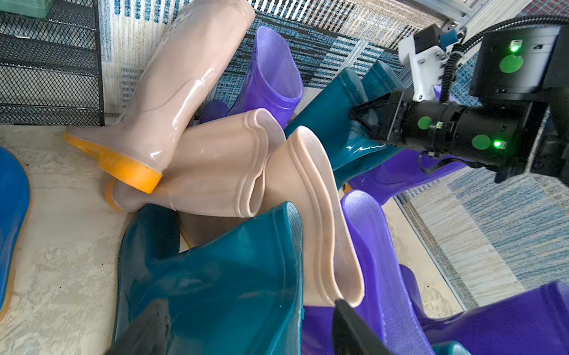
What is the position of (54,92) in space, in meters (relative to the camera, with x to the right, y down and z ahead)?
(-0.398, -0.139, 0.383)

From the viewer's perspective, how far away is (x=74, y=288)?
1.020ft

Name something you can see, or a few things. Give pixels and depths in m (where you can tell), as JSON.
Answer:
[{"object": "teal boot", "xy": [215, 262], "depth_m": 0.258}, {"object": "black mesh rack", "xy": [1, 68]}]

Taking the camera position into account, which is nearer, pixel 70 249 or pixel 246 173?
pixel 246 173

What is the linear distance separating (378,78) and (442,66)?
151 millimetres

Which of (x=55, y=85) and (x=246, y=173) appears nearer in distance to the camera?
(x=246, y=173)

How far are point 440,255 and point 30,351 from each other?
2.954 ft

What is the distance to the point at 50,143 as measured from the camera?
0.388 metres

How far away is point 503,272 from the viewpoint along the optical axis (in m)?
0.695

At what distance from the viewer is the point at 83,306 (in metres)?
0.307

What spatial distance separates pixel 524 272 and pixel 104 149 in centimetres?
89.0

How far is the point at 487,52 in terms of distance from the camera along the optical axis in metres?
0.281

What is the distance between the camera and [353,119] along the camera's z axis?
42.9 centimetres

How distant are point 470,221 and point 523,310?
0.423 metres

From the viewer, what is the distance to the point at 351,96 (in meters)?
0.442

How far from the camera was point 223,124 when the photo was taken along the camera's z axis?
0.320 m

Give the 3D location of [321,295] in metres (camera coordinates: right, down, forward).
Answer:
(0.027, 0.088, 0.209)

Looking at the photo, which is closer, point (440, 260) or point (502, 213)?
point (502, 213)
